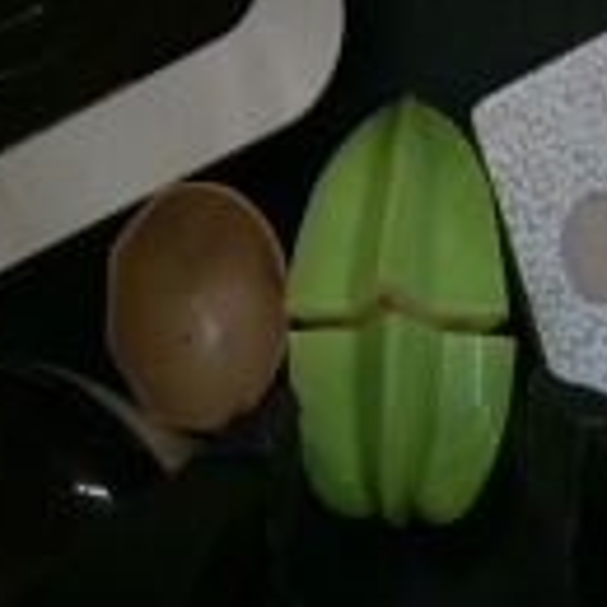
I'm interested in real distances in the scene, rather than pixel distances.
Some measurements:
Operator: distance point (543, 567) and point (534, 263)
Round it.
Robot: About 0.05 metres.
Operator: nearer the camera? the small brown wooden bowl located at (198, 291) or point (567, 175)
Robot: Point (567, 175).
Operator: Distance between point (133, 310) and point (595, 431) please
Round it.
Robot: About 0.11 metres.
